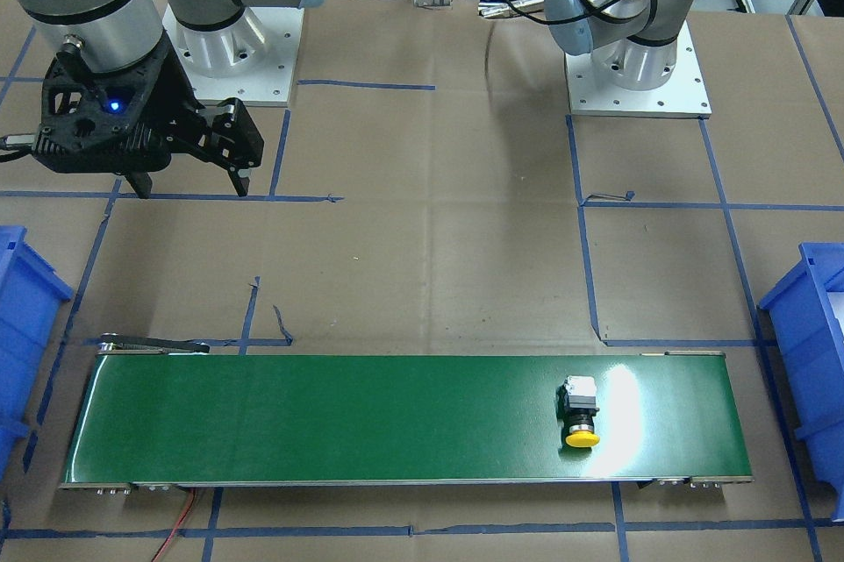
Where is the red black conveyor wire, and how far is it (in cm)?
(191, 490), 72.6 cm
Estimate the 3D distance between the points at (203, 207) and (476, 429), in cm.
55.2
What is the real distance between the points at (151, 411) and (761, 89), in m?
1.12
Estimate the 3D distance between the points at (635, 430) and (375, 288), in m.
0.41
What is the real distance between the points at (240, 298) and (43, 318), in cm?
24.6
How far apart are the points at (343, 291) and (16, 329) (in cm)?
40.2
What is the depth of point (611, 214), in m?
0.98
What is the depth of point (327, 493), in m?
0.74
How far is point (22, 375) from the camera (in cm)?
76.7
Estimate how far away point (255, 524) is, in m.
0.73
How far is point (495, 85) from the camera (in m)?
1.10
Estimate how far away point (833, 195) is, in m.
1.02
